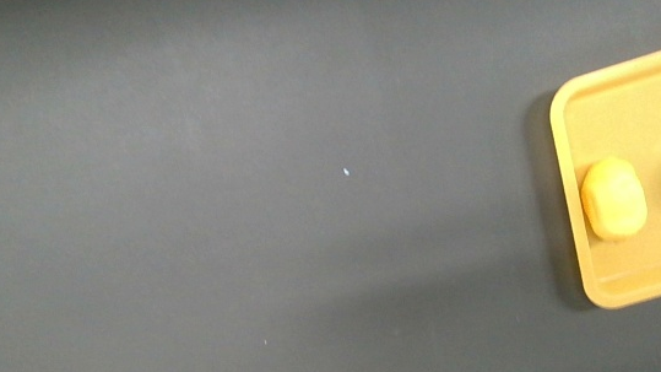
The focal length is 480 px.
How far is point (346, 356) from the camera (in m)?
0.587
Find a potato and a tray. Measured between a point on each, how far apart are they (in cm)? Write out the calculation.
Potato: pixel (613, 197), depth ≈ 50.5 cm
Tray: pixel (643, 111), depth ≈ 52.6 cm
Offset in the image plane ≈ 10.8 cm
Depth offset = 52.6 − 50.5 = 2.1 cm
Distance = √(offset in the image plane² + depth offset²) = √(10.8² + 2.1²) = 11.0 cm
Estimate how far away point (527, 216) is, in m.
0.553
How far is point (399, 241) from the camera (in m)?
0.558
